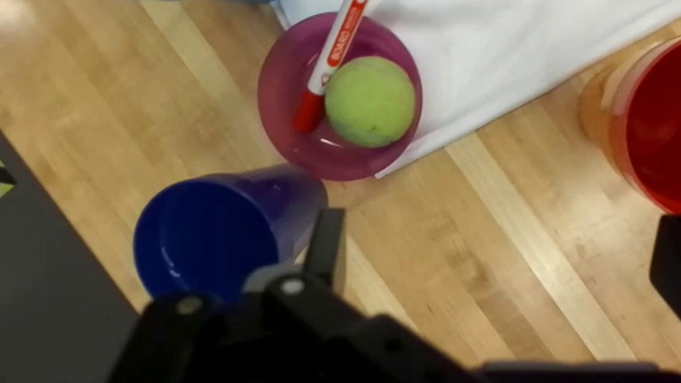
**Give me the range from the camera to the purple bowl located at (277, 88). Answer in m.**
0.422 meters

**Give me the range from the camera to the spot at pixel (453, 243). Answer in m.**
0.450 meters

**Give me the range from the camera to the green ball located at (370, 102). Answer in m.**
0.373 meters

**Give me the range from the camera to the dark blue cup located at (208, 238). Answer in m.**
0.369 meters

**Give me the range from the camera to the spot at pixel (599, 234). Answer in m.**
0.419 meters

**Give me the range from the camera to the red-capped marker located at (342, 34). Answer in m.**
0.381 meters

